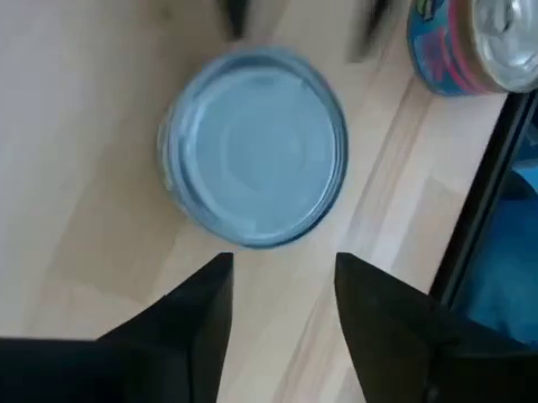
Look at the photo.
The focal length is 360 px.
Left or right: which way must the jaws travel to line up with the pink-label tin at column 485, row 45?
Easy: right.
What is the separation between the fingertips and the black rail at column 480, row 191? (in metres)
Looks like 0.217 metres.
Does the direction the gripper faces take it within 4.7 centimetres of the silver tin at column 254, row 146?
yes
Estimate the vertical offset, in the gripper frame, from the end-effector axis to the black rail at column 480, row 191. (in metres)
It's 0.023 metres down in the gripper's frame.
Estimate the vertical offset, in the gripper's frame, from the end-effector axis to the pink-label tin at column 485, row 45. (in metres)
You'd move 0.070 metres up.
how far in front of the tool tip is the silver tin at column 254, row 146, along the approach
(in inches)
About 1.8 inches along the axis.
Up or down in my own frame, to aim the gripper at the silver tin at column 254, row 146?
Go up.
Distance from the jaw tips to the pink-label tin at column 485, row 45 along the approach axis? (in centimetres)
10.9 centimetres along the approach axis.
